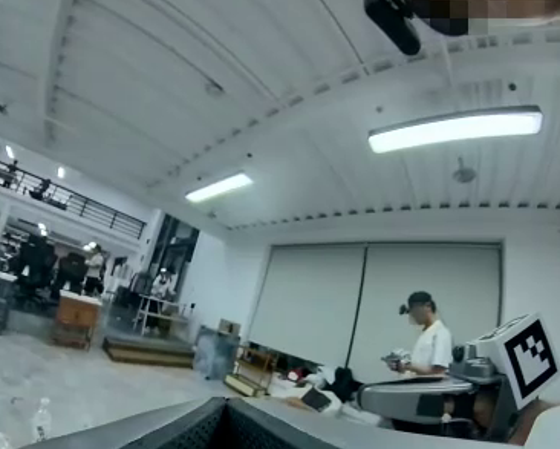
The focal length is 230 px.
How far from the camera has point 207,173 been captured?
3.061 meters

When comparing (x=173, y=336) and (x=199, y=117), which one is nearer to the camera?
(x=199, y=117)

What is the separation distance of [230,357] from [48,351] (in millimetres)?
2663

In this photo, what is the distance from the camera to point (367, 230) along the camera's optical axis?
10.523ft

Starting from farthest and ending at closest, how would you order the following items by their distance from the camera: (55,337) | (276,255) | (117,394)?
(276,255)
(55,337)
(117,394)

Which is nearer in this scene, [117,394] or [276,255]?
[117,394]

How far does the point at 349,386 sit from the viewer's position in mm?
2410

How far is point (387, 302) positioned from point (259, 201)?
2.263 meters

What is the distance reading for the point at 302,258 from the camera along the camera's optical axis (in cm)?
384.9

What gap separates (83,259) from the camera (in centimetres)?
287.4

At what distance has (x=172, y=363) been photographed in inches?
116.60

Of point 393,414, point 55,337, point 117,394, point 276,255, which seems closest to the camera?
point 393,414

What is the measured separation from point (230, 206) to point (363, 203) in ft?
6.653

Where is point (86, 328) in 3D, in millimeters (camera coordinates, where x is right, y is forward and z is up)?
(-2718, 2309, -1377)

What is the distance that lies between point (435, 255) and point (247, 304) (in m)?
2.928

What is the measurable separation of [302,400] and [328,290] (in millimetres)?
1590

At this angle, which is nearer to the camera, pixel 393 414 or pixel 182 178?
pixel 393 414

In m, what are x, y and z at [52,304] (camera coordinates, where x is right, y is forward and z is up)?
(-3.852, 2.599, -1.172)

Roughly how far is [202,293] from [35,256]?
10.692 ft

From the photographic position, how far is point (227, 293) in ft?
13.792

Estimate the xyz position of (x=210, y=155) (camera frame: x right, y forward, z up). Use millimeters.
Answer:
(-785, 2698, 837)

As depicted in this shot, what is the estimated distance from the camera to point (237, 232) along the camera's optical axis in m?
4.678

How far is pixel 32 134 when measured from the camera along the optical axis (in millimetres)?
2093
